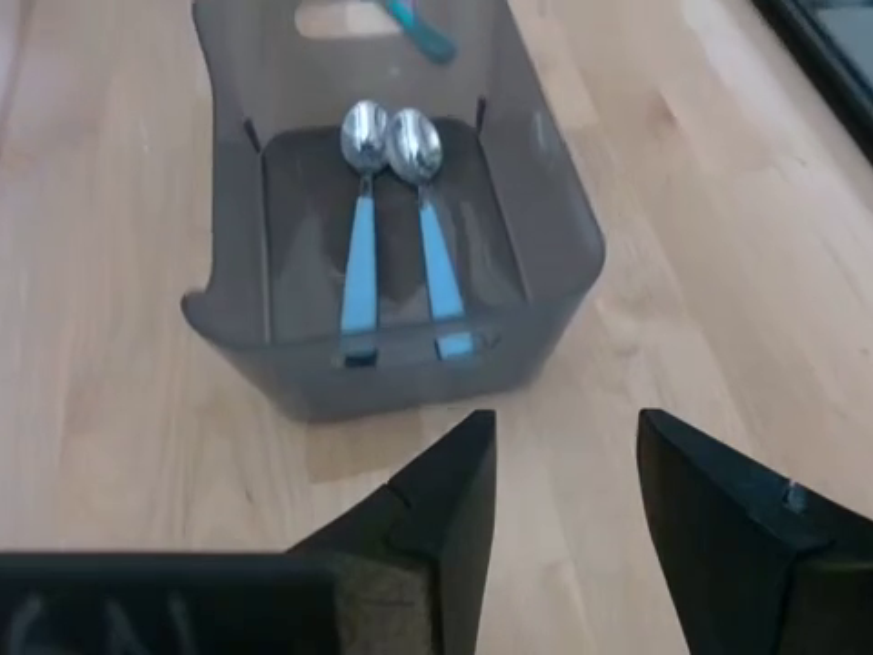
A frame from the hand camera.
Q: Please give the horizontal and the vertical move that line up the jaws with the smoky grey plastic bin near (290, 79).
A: left by 12.4 centimetres, then up by 7.1 centimetres
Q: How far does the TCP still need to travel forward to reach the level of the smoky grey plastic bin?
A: about 23.3 centimetres
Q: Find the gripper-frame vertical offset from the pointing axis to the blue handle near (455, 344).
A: down by 2.0 centimetres
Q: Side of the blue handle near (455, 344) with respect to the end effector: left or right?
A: left
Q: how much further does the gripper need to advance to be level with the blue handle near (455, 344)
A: about 9.4 centimetres
